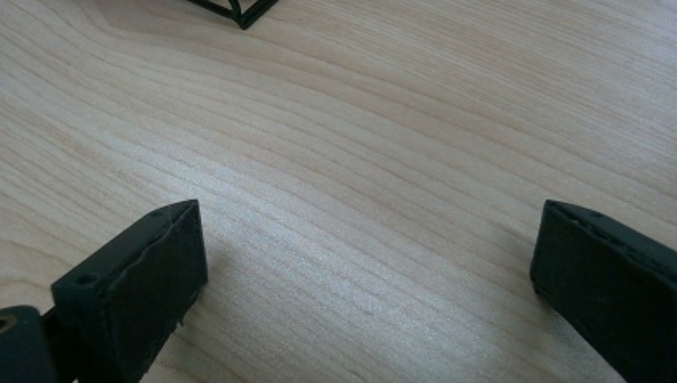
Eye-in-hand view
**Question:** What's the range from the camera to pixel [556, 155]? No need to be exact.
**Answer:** 5 inches.

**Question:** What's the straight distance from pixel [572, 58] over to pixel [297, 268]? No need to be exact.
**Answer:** 5 inches.

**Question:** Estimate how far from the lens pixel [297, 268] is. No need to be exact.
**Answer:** 4 inches.

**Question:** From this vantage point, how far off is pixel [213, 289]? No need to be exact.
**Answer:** 4 inches.

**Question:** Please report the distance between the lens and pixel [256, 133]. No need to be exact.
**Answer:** 5 inches.

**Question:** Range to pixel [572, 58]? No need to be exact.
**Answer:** 5 inches.

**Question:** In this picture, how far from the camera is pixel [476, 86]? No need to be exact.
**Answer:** 5 inches.

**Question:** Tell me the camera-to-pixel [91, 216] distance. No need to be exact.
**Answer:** 4 inches.

